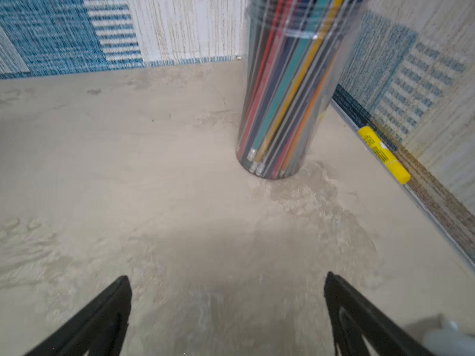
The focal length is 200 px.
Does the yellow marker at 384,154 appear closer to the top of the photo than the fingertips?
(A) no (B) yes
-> B
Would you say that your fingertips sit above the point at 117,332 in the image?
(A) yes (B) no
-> A
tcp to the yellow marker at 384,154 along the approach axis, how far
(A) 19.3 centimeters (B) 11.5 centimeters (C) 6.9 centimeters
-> A
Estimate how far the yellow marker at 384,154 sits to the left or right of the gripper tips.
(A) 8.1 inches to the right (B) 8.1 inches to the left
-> A
